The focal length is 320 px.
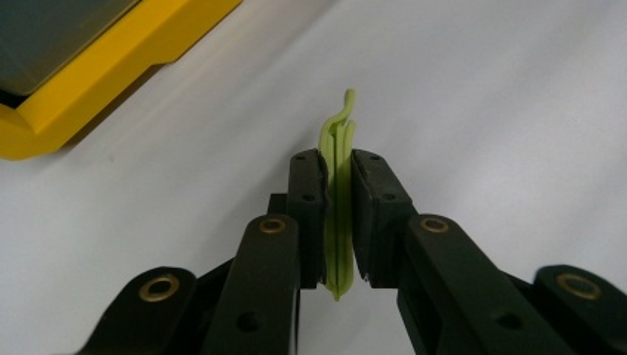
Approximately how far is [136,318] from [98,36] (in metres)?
0.134

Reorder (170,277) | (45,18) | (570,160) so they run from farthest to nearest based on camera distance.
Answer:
(570,160) > (45,18) > (170,277)

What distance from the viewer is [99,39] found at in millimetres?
135

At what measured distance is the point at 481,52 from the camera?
15.3 centimetres

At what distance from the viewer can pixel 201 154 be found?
149 mm

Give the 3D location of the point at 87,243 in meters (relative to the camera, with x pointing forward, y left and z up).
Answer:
(0.143, 0.101, -0.029)

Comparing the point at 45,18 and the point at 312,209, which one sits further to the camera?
the point at 45,18

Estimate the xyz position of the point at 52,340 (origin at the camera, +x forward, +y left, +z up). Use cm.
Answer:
(13.5, 11.0, -6.9)

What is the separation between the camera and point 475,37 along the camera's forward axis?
0.508ft

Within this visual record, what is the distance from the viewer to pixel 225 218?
0.142 metres

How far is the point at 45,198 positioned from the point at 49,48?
0.068 m

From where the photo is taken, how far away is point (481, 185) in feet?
0.459

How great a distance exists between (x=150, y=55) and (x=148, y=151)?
0.044 m

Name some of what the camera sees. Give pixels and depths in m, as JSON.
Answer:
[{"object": "thin green clip", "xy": [337, 184], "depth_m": 0.100}]

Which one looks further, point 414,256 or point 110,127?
point 110,127

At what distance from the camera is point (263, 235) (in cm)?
7.0

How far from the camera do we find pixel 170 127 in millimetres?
153

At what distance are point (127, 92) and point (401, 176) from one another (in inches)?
5.44
